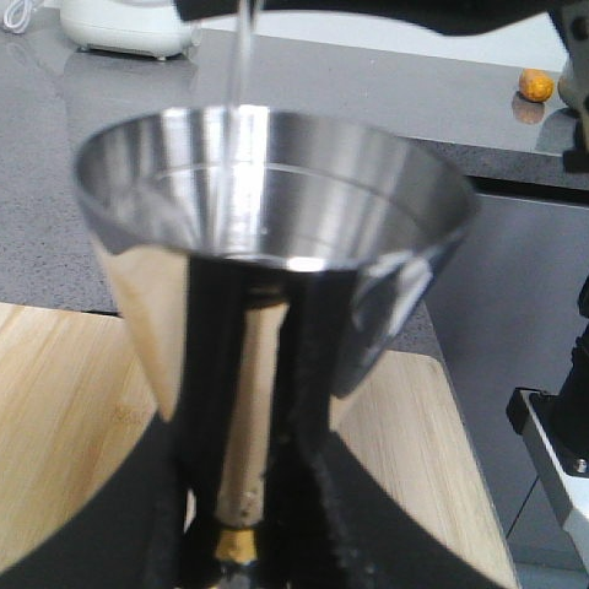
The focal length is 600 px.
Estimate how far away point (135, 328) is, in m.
0.079
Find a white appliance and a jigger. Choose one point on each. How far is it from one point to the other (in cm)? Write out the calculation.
White appliance: at (140, 27), depth ≈ 90.5 cm
Jigger: at (266, 266), depth ≈ 6.1 cm
Difference across the image ≈ 39.1 cm
Depth difference = 90.5 - 6.1 = 84.4 cm
Straight-line distance = √(difference across the image² + depth difference²) = √(39.1² + 84.4²) = 93.0 cm
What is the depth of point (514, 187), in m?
0.795
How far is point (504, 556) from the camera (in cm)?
22.9
